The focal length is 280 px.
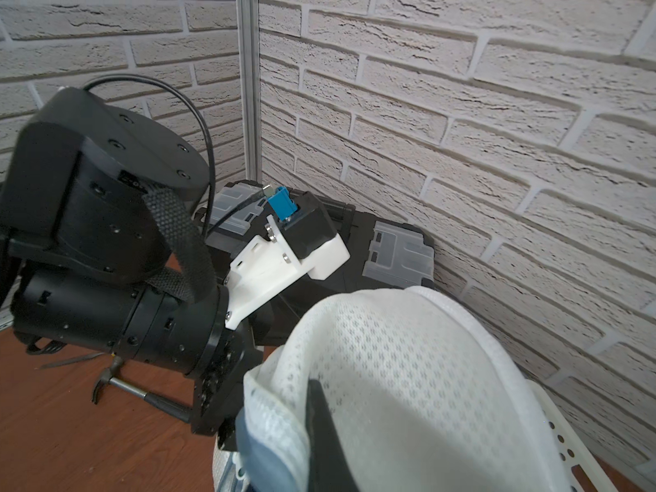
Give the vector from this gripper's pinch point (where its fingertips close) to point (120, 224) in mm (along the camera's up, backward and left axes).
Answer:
(58, -16, 81)

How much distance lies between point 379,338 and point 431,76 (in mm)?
441

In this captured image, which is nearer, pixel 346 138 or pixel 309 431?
pixel 309 431

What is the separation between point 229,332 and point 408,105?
451mm

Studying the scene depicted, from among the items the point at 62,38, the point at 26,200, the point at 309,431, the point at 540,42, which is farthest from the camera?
the point at 62,38

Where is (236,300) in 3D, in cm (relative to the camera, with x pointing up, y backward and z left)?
(-3.3, -17.7, 6.1)

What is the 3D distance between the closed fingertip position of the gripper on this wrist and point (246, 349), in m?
0.07

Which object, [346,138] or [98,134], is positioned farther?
[346,138]

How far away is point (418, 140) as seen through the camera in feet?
1.60

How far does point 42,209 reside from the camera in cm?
10.1

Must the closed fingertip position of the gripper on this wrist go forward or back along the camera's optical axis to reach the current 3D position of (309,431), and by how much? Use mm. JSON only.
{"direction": "back", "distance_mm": 22}

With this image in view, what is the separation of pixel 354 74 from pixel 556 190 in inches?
14.17

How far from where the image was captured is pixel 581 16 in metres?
0.32

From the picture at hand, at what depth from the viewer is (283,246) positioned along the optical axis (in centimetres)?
17.4

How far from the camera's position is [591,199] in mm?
379

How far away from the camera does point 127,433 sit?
0.37 meters

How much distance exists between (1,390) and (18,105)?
0.41 metres

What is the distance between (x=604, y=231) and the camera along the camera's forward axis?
38.4 centimetres

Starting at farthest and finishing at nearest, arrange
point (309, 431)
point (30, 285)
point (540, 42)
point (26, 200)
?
point (540, 42) > point (30, 285) > point (26, 200) > point (309, 431)

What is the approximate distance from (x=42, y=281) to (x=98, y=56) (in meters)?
0.52

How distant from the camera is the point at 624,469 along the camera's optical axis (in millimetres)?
476

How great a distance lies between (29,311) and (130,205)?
3.23 inches

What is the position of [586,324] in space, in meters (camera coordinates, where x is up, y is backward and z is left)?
(-0.106, -0.439, -0.369)

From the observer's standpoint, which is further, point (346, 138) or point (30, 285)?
point (346, 138)

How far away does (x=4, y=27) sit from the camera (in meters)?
0.34

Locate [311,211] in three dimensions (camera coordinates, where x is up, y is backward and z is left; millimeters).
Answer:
(20, -172, 11)

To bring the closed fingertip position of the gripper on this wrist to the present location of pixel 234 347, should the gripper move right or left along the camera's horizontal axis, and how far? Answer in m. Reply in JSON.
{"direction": "left", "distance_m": 0.046}
